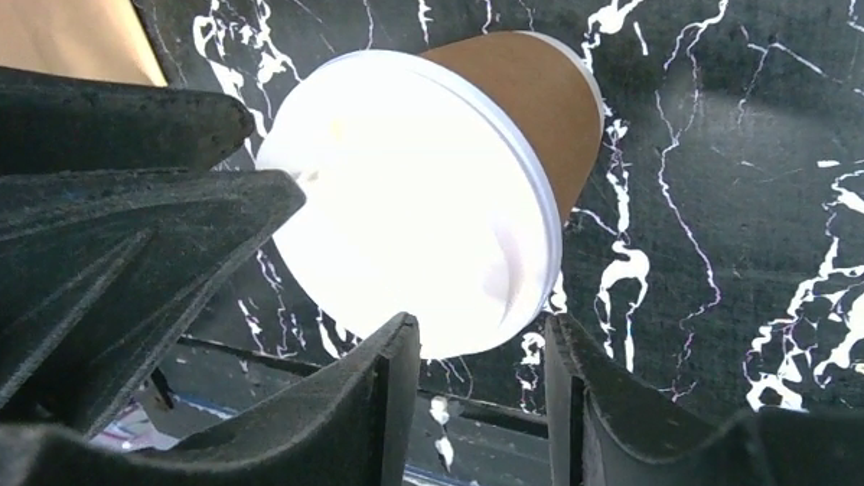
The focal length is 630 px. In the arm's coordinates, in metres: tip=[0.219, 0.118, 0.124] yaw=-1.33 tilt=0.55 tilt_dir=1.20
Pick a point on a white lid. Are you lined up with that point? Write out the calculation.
White lid: at (421, 234)
Where the gripper would land: (500, 297)
Error right in the picture ≈ -0.022 m
Error up in the picture ≈ 0.013 m
Picture right, in the arm's axes = (cos(yaw), sin(yaw)) = (cos(-1.33), sin(-1.33)) = (0.238, -0.971)
Picture up, in the arm's axes = (-sin(yaw), cos(yaw)) = (0.971, 0.238)
Move = error right × picture right + error up × picture up = -0.022 × (0.238, -0.971) + 0.013 × (0.971, 0.238) = (0.007, 0.024) m
Target = tip + move = (0.219, 0.118) + (0.007, 0.024) = (0.226, 0.142) m
Length of the move = √(0.007² + 0.024²) = 0.025 m
Lined up (within 0.02 m)? 0.025 ≥ 0.02, so no
